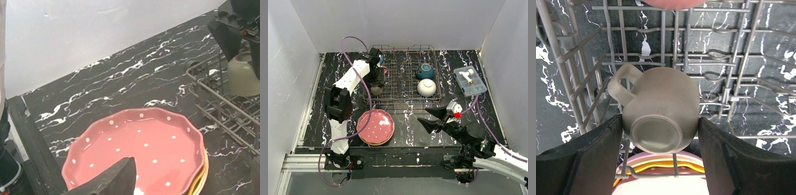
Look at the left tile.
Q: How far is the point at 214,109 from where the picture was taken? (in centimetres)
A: Around 55.7 centimetres.
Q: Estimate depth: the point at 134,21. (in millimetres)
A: Maybe 884 millimetres.
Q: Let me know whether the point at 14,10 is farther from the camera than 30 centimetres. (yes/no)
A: yes
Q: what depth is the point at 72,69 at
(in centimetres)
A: Close to 82.6 centimetres.
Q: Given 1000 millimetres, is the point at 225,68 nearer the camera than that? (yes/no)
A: yes
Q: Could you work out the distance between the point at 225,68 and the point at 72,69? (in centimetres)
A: Roughly 38.5 centimetres.
